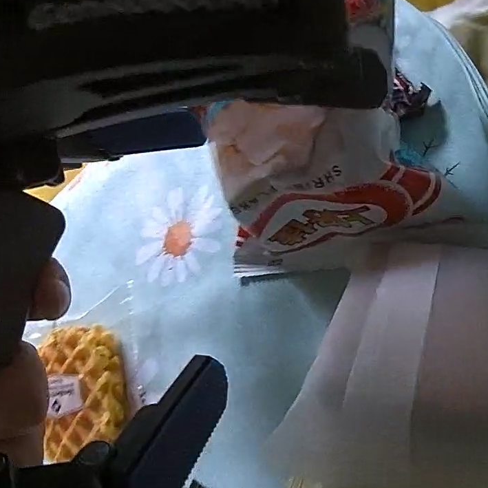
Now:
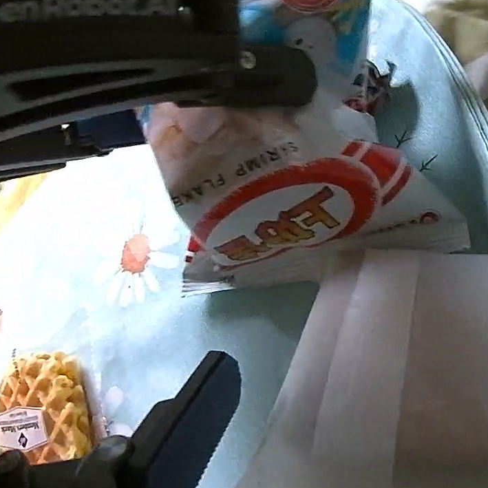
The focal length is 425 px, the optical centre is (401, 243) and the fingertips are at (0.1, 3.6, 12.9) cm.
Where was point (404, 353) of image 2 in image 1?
[423, 330]
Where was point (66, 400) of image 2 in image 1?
[103, 369]
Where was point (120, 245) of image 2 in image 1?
[163, 230]
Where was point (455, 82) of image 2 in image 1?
[477, 94]
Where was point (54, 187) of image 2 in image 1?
[99, 174]
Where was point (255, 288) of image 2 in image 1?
[298, 272]
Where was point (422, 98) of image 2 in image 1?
[448, 109]
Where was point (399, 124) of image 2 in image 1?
[426, 133]
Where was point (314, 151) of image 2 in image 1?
[354, 152]
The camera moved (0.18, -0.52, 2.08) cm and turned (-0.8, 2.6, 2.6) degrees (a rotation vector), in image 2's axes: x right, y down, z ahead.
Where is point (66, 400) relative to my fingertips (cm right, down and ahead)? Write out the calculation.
In image 1: (103, 369)
Lens distortion: too large to triangulate
Estimated depth ~ 14.4 cm
Right of the camera ~ -15.9 cm
Down from the camera ~ 7.4 cm
Offset = (right, down, depth) - fingertips = (-15.9, 7.4, 14.4) - (0.1, 3.6, 12.9) = (-16.0, 3.8, 1.5) cm
Between the fingers? no
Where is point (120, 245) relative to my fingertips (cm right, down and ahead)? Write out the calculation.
In image 1: (163, 230)
Lens distortion: too large to triangulate
Estimated depth ~ 18.7 cm
Right of the camera ~ -14.7 cm
Down from the camera ~ 0.1 cm
Offset = (right, down, depth) - fingertips = (-14.7, 0.1, 18.7) - (0.1, 3.6, 12.9) = (-14.8, -3.5, 5.8) cm
Between the fingers? no
